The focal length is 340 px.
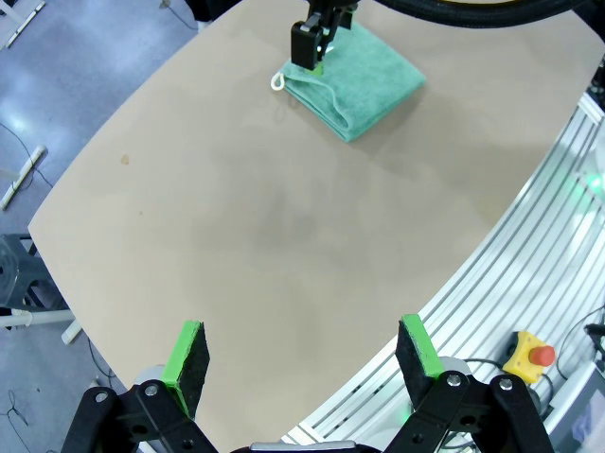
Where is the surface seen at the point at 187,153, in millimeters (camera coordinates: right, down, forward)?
(-182, -116, 517)

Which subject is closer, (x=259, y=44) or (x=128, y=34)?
(x=259, y=44)

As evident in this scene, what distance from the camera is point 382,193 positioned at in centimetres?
47.9

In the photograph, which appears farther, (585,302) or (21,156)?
(21,156)

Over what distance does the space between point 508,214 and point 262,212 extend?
471 mm

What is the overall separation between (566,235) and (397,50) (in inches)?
19.98

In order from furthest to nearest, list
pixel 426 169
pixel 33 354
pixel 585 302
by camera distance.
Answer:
pixel 33 354, pixel 585 302, pixel 426 169

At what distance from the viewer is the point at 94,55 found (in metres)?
1.655

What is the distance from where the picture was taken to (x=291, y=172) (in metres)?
0.496

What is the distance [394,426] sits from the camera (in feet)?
1.802

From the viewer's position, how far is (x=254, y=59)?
53.3 centimetres

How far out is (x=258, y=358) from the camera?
0.460m

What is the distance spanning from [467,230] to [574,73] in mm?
436

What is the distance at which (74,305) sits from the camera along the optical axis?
19.66 inches

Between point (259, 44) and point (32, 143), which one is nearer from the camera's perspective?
point (259, 44)

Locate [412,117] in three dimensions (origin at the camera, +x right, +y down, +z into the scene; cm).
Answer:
(16.8, -16.8, 49.2)

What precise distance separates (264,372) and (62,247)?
0.423 metres

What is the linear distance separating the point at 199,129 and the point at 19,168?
193.0 centimetres

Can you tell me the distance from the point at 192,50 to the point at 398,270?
1.689 ft

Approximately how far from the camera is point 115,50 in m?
1.638

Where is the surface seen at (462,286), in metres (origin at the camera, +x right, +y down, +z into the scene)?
(0.295, 0.109, 0.580)

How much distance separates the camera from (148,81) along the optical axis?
54.9 centimetres

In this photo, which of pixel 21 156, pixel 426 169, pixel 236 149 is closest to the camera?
pixel 426 169
